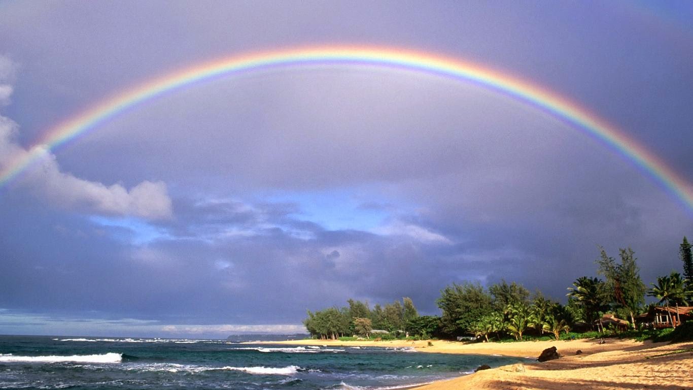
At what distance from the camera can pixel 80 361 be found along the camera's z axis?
52781mm

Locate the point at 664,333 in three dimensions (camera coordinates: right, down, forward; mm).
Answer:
(26399, 11506, 37594)

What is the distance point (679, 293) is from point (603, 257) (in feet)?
35.7

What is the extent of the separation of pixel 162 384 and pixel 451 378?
19476 mm

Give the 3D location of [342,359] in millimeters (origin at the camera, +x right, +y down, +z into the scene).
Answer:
(-538, 20466, 56531)

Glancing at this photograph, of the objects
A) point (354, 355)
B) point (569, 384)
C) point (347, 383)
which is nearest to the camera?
point (569, 384)

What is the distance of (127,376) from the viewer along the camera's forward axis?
120 feet

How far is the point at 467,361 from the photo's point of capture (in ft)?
155

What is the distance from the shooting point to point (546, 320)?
225ft

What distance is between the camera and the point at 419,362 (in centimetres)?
4694

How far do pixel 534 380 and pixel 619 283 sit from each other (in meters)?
37.3

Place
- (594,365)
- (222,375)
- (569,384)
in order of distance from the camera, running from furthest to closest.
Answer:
(222,375), (594,365), (569,384)

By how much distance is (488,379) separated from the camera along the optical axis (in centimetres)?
2008

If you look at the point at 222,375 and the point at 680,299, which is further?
the point at 680,299

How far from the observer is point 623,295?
159ft

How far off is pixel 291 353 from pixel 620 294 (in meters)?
50.3

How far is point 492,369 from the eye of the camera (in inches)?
1004

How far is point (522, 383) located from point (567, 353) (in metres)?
30.1

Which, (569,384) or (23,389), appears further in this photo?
(23,389)

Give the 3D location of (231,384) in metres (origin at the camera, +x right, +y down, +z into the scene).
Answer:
(-7.78, 12.83, 30.70)

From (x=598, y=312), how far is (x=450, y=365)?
102 feet

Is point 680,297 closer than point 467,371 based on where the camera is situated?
No

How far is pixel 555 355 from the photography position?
34.7 m
